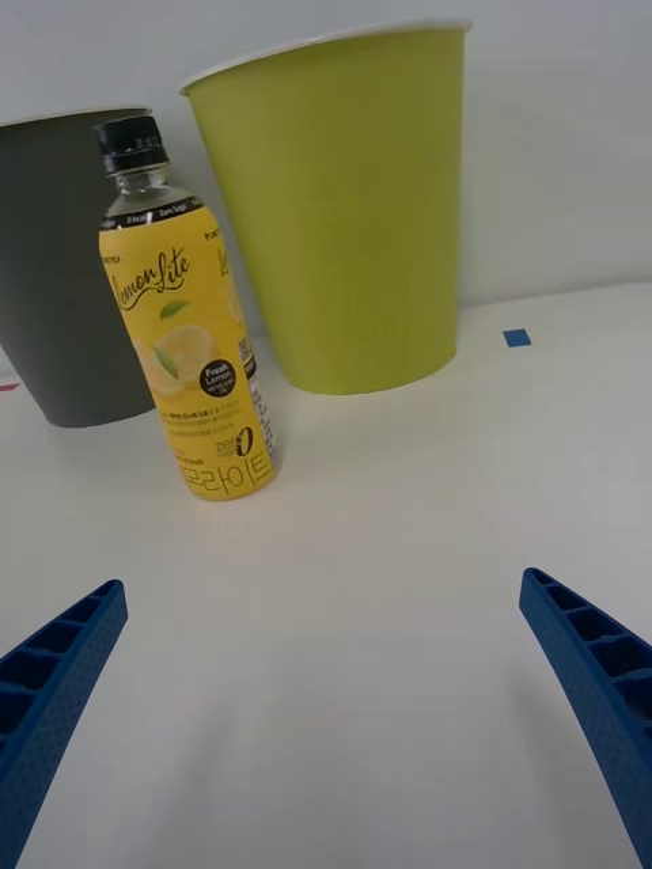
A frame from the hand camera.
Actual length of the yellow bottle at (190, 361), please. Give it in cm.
20.7 centimeters.
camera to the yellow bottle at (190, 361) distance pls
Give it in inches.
11.1 inches.
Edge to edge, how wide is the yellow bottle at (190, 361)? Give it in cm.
6.1 centimeters.
